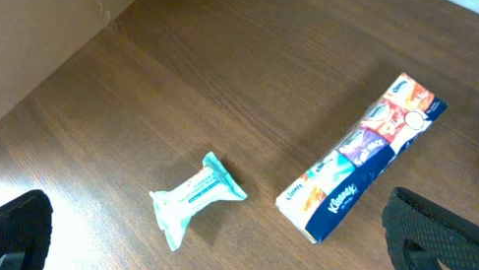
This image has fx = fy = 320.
1. Does a leftward nudge carry the long tissue pack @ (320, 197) toward the centre or away from the centre of the image?
Toward the centre
2. In a mirrored, selfie-style preview of this shot, which way from the long tissue pack is the teal wipes packet @ (210, 186): left or right?
Right
